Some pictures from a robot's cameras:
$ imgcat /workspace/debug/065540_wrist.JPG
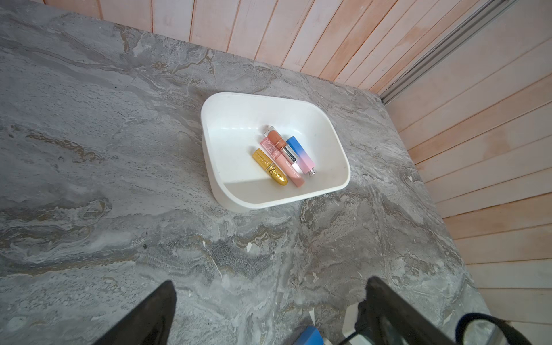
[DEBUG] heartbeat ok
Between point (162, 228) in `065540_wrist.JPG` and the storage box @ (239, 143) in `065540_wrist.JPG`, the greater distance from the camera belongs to the storage box @ (239, 143) in `065540_wrist.JPG`.
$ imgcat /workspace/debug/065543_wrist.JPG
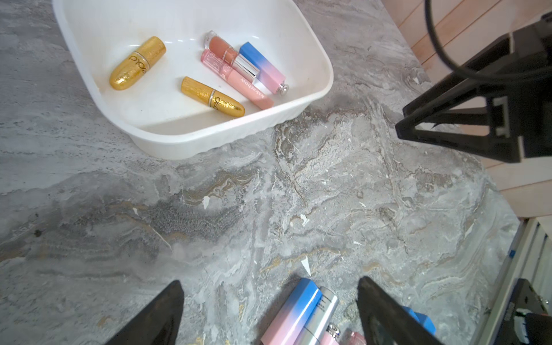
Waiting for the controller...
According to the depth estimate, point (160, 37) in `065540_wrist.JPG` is 34.4 cm from the camera.
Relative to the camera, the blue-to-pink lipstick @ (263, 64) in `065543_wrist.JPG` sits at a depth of 25.8 cm.
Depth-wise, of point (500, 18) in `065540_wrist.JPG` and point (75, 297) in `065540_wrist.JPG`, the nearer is point (75, 297) in `065540_wrist.JPG`.
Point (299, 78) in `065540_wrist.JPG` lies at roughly 49.8 cm from the camera.
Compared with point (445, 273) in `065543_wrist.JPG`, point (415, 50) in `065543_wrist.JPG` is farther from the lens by 25.5 cm.
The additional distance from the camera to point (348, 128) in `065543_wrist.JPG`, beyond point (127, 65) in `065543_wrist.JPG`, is 12.3 cm.
